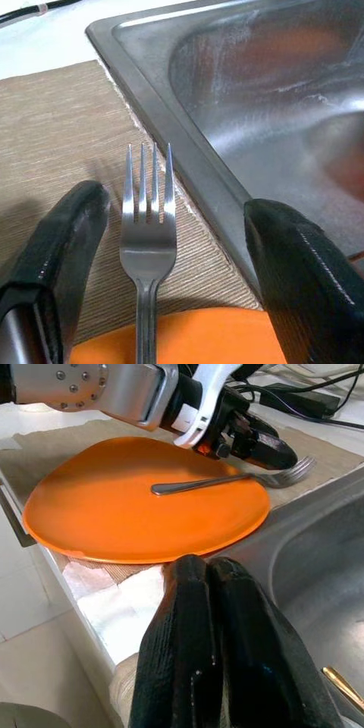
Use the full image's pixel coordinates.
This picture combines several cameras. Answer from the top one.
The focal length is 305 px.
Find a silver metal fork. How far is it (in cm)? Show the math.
Location: (146, 227)
Edge pixels: (120, 253), (176, 253)
Size in pixels = 176 − 120 = 56 px
Actual size ≈ 2.5 cm
Depth = focal length × actual size ÷ size in pixels = 305 × 2.5 ÷ 56 = 13.6 cm
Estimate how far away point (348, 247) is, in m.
0.353
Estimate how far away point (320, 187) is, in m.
0.399
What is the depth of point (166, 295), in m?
0.140
